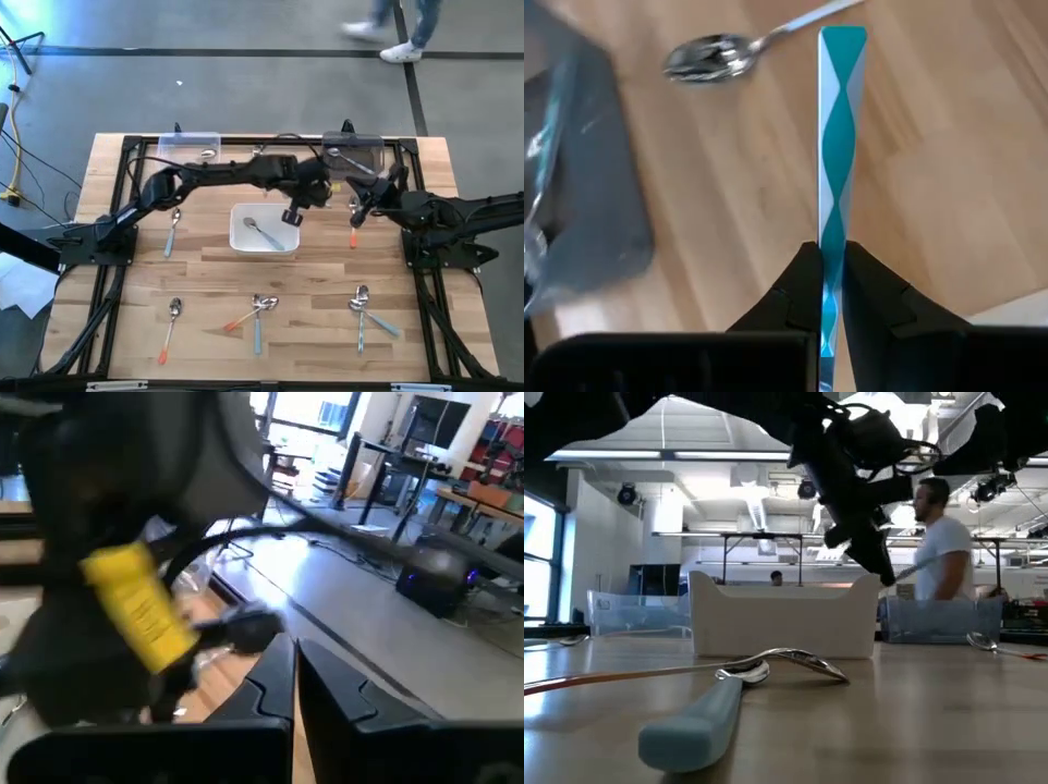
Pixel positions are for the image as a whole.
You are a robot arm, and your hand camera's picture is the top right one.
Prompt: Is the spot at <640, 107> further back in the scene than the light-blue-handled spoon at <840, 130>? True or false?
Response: true

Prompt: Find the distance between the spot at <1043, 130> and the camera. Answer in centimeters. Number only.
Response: 15.9

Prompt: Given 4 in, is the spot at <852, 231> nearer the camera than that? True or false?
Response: false

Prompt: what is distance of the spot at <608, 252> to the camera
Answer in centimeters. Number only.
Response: 23.7

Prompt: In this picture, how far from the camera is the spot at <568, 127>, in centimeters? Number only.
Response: 20.1

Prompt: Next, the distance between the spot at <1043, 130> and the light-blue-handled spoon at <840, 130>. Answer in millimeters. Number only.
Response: 135

